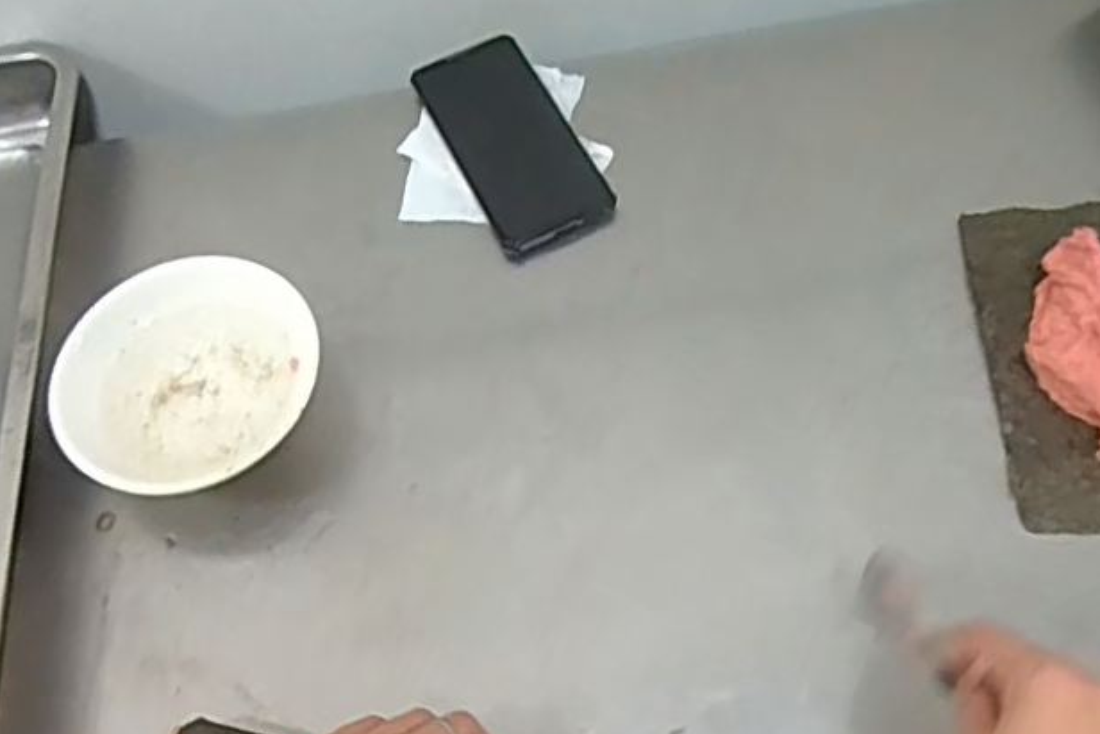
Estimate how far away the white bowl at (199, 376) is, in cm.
58.4
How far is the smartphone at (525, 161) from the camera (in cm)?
66.8
